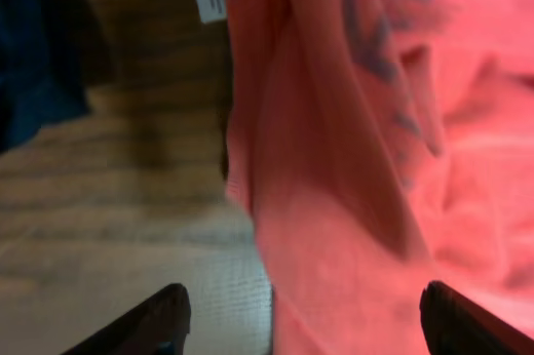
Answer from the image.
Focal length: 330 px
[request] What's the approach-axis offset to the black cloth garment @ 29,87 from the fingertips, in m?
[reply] 0.020 meters
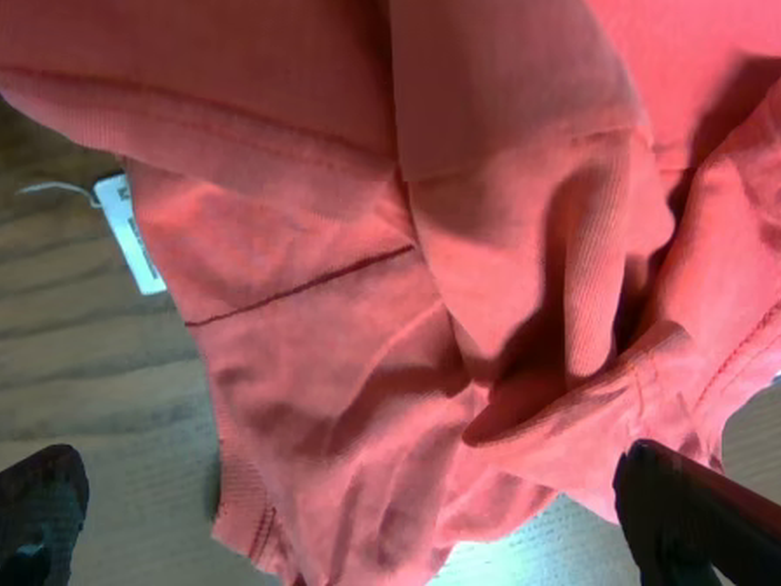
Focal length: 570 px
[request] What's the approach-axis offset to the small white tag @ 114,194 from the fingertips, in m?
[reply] 0.067 meters
